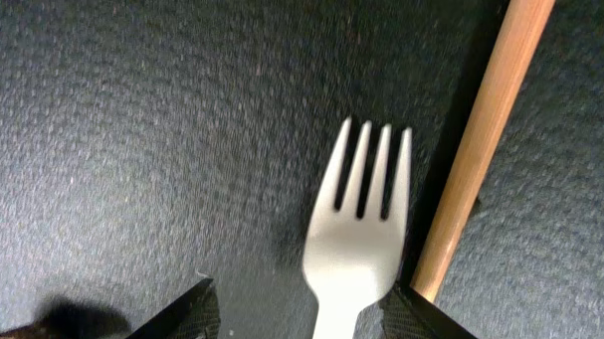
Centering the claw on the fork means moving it 1.7 cm right and 1.1 cm up.
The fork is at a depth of 10.0 cm.
